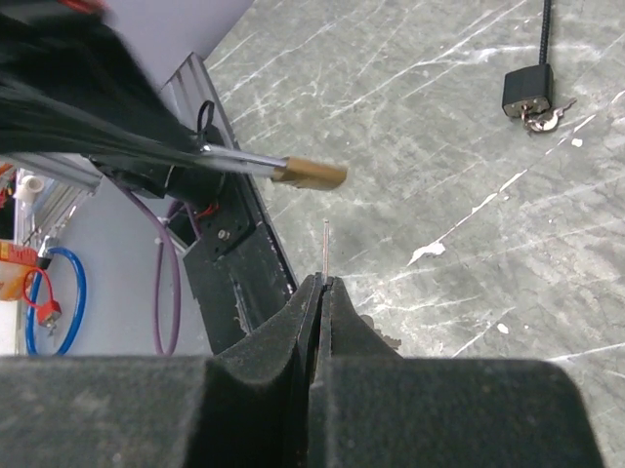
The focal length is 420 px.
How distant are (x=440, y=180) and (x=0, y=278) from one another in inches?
30.89

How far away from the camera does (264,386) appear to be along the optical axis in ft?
0.139

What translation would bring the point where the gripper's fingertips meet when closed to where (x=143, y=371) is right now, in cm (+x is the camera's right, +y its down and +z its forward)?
(-1.7, -0.7, -11.6)

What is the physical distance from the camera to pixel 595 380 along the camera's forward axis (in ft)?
0.795

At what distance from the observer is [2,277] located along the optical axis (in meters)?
0.773

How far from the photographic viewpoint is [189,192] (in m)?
0.496

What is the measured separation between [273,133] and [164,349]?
287 millimetres

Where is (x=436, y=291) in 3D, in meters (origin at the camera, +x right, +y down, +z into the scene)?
(0.096, 0.044, 0.323)

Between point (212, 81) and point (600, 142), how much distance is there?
531 mm

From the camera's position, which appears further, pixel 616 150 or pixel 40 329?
pixel 40 329

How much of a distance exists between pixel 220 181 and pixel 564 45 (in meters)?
0.377

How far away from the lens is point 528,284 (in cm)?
28.2

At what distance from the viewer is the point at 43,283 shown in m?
0.771

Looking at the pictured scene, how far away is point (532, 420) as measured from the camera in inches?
1.15

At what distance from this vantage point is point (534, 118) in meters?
0.310

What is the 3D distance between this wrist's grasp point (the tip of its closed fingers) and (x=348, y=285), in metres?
0.232

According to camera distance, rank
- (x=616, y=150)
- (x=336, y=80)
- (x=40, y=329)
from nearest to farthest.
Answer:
(x=616, y=150) → (x=336, y=80) → (x=40, y=329)

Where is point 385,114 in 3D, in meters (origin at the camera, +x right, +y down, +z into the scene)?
(0.071, -0.117, 0.409)

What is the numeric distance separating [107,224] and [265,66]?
0.363 meters

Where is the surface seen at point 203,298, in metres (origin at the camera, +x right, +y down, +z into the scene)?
(-0.123, 0.074, 0.490)

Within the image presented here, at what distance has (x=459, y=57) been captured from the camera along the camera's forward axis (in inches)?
14.73

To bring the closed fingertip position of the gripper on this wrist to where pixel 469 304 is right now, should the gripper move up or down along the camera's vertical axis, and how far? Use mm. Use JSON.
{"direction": "down", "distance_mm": 34}

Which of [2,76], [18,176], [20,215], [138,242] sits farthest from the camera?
[18,176]

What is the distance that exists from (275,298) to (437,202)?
7.27 inches

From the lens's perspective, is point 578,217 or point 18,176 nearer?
point 578,217

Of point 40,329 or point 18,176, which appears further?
point 18,176

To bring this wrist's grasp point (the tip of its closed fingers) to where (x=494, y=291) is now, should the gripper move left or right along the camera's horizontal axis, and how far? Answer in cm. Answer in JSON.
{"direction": "right", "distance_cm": 12.6}
